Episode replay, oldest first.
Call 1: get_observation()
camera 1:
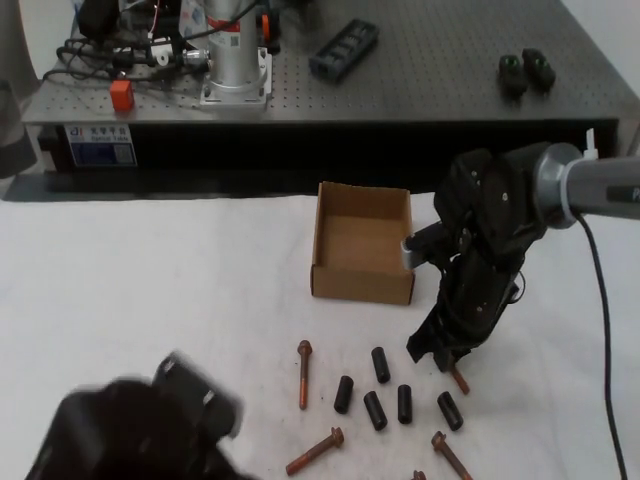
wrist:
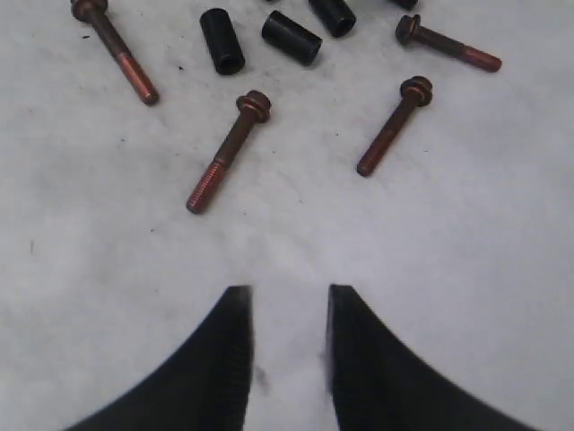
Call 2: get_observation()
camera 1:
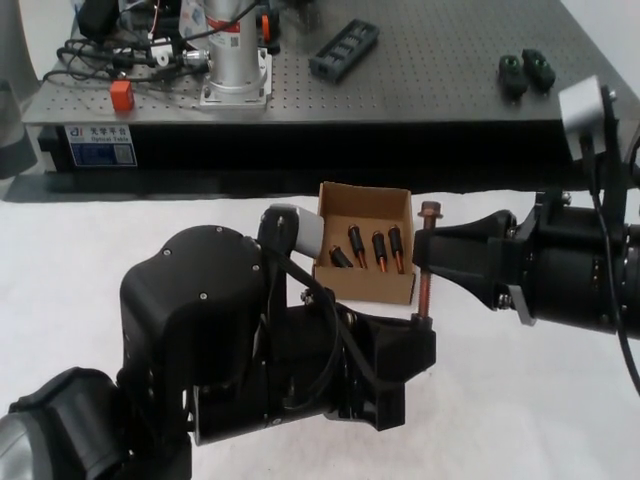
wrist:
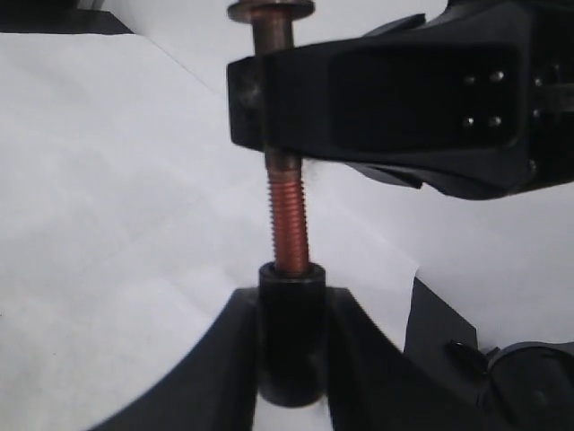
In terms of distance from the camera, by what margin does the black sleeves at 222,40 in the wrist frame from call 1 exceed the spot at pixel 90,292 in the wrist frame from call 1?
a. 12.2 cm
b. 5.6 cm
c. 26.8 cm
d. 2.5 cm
b. 5.6 cm
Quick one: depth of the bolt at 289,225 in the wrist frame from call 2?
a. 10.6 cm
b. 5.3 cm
a. 10.6 cm
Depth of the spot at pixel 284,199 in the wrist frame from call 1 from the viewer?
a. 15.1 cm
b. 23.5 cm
b. 23.5 cm
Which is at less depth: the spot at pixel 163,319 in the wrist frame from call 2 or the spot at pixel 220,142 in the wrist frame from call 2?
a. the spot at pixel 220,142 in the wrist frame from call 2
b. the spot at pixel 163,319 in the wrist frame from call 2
b. the spot at pixel 163,319 in the wrist frame from call 2
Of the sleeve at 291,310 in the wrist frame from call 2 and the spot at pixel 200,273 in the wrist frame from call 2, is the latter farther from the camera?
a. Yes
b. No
a. Yes
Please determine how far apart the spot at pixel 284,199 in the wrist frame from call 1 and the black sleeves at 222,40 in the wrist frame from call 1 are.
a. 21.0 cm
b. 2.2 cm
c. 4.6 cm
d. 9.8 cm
d. 9.8 cm
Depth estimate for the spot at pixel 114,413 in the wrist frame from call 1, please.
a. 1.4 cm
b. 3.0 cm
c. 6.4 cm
c. 6.4 cm
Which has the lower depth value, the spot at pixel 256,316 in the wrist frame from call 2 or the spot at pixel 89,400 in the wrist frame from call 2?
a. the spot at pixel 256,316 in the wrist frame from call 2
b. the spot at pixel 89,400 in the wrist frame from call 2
a. the spot at pixel 256,316 in the wrist frame from call 2
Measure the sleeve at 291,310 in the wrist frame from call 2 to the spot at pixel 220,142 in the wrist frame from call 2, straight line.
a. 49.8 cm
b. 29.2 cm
a. 49.8 cm
